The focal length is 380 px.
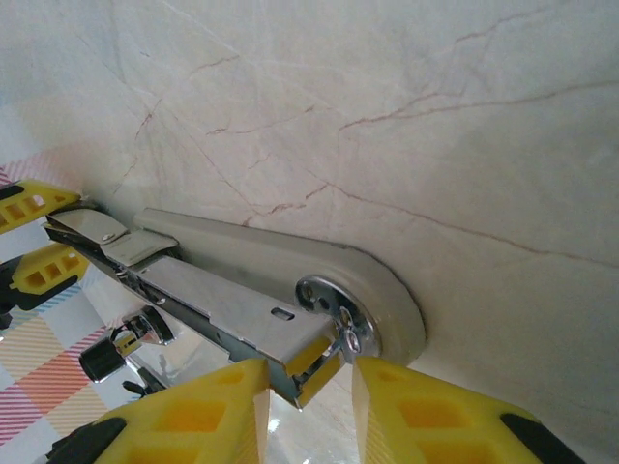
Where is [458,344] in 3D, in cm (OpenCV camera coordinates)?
(3.4, 2.5, 8.5)

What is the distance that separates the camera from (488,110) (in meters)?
0.056

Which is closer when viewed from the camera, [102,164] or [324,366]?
[324,366]

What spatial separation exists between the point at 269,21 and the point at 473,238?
0.192ft

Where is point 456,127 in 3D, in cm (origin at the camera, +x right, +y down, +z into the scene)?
(2.4, -1.7, 6.1)

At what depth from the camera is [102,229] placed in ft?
0.674

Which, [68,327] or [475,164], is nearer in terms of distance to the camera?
[475,164]

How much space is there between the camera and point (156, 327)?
29.9cm

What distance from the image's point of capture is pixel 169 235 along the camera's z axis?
16.5cm

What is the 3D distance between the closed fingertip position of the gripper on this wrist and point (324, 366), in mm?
5

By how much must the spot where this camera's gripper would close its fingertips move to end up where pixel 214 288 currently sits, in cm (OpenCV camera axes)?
(-3.1, -1.7, 3.2)

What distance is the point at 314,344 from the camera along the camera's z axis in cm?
9.3

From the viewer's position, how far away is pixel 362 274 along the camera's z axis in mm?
87

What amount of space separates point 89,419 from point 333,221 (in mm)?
884

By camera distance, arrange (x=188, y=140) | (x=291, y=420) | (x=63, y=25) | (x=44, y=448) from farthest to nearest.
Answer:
1. (x=44, y=448)
2. (x=291, y=420)
3. (x=63, y=25)
4. (x=188, y=140)

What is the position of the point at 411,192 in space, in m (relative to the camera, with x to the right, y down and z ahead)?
(0.021, -0.008, 0.073)

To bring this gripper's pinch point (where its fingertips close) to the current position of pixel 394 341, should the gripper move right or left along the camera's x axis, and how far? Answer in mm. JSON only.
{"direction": "right", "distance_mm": 19}

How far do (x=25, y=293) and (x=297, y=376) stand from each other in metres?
0.244

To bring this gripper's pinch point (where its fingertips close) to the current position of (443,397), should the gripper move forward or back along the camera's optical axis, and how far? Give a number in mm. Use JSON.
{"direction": "back", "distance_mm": 23}

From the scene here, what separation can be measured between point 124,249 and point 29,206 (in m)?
0.130

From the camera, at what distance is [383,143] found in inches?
2.84

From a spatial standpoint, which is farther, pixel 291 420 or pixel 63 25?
pixel 291 420

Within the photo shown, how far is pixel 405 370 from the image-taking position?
0.259ft

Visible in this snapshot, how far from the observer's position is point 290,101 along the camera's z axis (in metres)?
0.084

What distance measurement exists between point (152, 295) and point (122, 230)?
0.204 feet

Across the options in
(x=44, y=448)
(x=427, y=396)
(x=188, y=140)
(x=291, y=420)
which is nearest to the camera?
(x=427, y=396)

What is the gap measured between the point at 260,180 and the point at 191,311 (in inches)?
2.01
